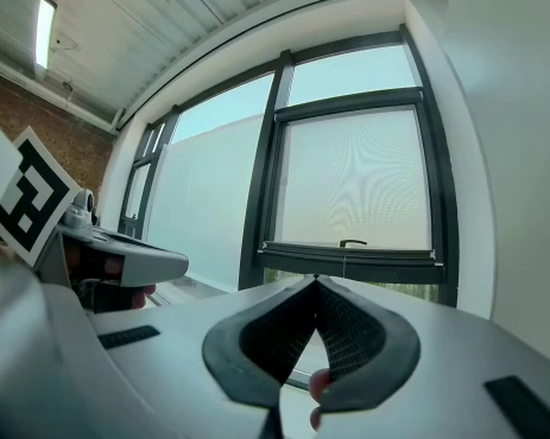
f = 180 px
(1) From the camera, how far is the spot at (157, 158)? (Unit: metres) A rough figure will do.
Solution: Close to 1.97 m.
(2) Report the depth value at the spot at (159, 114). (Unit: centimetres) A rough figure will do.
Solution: That's 221 cm.
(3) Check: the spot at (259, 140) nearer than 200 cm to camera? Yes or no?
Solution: Yes
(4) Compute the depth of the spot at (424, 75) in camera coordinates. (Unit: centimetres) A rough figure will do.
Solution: 51 cm, roughly.
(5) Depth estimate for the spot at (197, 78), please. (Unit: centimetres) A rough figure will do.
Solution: It's 151 cm away.
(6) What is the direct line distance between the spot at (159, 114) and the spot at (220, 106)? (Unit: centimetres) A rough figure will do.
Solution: Straight line: 140 cm.
